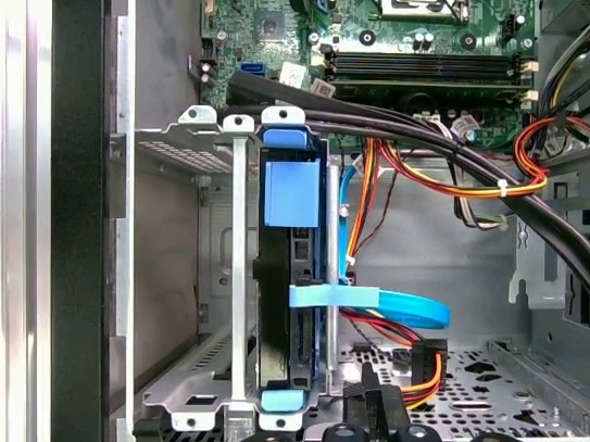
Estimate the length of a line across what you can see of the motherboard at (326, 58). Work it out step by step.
Actual size ≈ 23.7 cm
Endpoints: (201, 58), (534, 58)
Size in the image = 534 - 201 = 333 px
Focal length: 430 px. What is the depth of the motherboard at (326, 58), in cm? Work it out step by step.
Depth = focal length · actual size / size in the image = 430 · 23.7 / 333 = 30.6 cm
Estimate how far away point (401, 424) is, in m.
0.12
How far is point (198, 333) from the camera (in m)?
0.31
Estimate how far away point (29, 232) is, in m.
0.32
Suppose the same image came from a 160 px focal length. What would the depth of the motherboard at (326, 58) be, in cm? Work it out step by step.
Depth = focal length · actual size / size in the image = 160 · 23.7 / 333 = 11.4 cm
